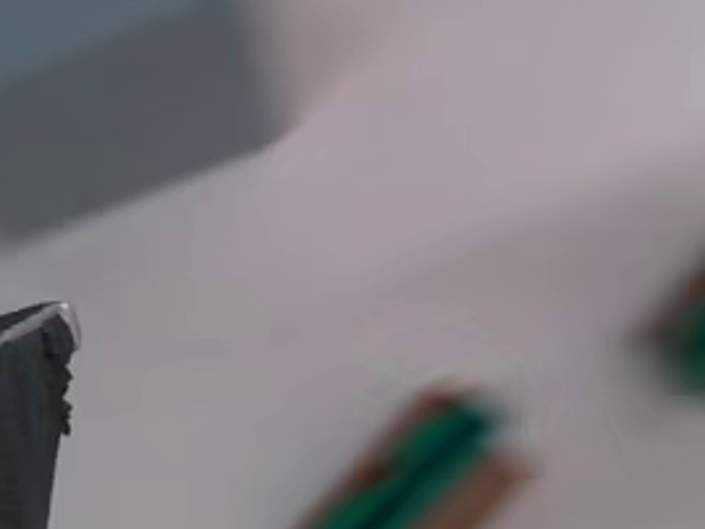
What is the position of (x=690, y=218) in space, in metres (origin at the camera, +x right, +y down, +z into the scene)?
(0.072, -0.010, 0.219)

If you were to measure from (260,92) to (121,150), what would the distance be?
3.1 centimetres

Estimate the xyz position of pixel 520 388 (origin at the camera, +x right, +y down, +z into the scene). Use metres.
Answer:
(0.033, 0.025, 0.204)

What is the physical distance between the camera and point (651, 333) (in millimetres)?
207

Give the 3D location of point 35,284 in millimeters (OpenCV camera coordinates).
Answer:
(-69, 4, 226)

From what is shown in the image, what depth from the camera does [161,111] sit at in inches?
8.13

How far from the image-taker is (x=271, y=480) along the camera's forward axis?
19.9 cm

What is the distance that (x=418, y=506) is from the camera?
0.19 meters

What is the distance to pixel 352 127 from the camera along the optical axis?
9.34 inches

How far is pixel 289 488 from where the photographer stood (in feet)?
0.65

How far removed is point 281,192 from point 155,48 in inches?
2.06

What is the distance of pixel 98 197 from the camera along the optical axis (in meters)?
0.23

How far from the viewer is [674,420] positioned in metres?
0.20

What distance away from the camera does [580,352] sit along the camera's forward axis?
20.7cm
